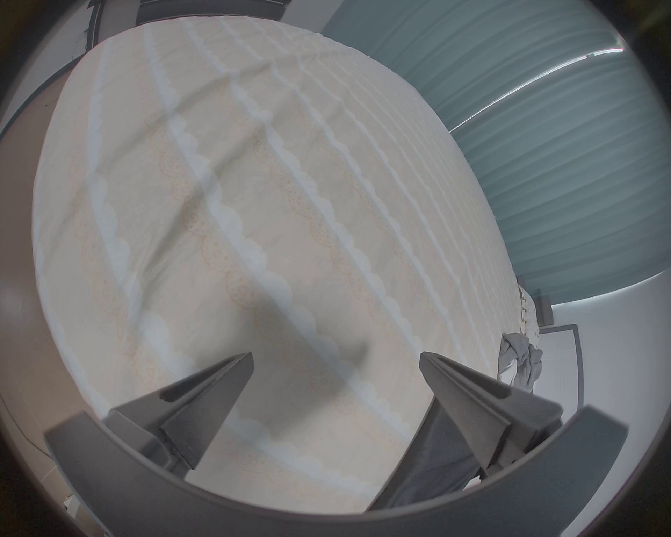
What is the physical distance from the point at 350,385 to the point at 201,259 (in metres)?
0.141

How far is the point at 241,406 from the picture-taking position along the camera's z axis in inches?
3.42

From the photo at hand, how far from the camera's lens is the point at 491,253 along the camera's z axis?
51.5cm

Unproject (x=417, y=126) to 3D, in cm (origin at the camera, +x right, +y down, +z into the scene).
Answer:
(22.8, -39.4, 39.7)

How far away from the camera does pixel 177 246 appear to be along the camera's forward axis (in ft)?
0.292

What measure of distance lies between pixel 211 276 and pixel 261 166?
97 millimetres

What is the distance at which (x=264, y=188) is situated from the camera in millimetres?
130

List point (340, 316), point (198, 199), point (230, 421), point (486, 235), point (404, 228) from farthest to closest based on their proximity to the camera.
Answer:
1. point (486, 235)
2. point (404, 228)
3. point (340, 316)
4. point (198, 199)
5. point (230, 421)

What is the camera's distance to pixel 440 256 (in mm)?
257

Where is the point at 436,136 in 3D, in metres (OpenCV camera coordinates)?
(0.365, -0.477, 0.509)

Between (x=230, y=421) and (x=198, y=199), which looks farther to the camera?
(x=198, y=199)

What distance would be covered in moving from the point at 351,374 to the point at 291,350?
55 millimetres

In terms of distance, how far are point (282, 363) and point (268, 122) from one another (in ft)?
0.690

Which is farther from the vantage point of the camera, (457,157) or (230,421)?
(457,157)

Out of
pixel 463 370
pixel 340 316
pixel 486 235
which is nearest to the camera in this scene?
pixel 463 370

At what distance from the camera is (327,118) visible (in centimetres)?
19.0

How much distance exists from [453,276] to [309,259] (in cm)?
25.3

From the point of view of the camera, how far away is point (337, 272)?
5.86 inches

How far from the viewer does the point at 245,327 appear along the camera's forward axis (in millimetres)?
103

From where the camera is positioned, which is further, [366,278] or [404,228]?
[404,228]

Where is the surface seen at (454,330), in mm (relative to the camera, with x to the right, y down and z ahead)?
(184, 95, 239)

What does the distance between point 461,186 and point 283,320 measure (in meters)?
0.643

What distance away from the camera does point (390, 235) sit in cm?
19.8
